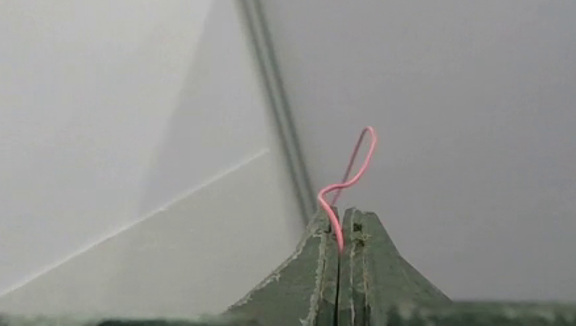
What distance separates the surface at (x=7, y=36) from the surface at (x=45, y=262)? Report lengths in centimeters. Roughly 26.5 cm.
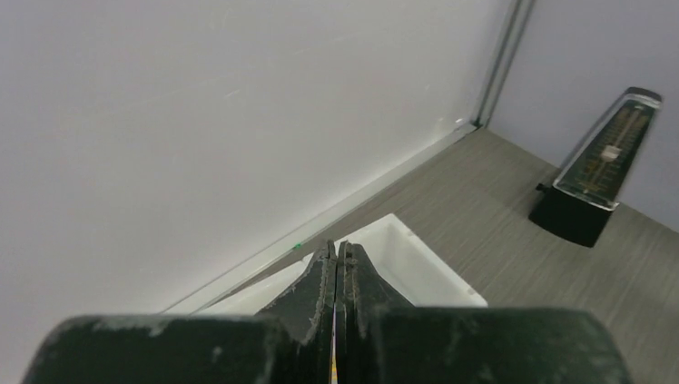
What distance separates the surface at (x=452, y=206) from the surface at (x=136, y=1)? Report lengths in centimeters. Roughly 45.6 cm.
